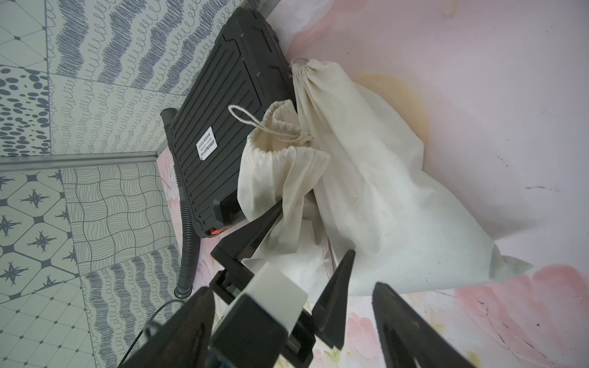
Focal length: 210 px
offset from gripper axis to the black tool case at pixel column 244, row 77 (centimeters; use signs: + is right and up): -7.6, 7.8
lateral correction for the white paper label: left
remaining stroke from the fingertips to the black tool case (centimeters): 28.5
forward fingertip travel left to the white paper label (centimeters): 32.9
